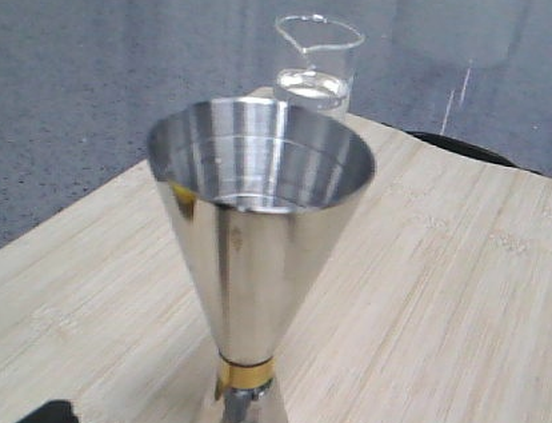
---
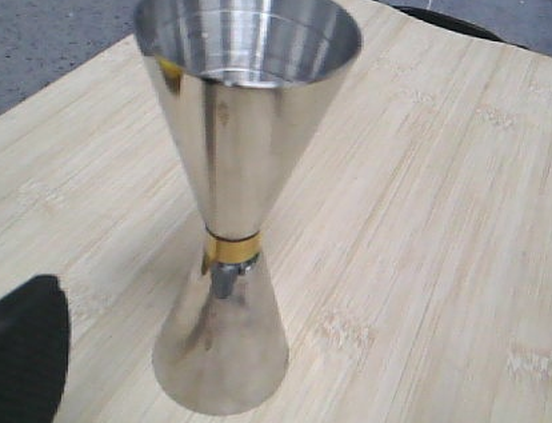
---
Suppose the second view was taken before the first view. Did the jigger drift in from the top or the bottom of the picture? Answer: The top
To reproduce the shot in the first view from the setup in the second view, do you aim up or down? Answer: Up
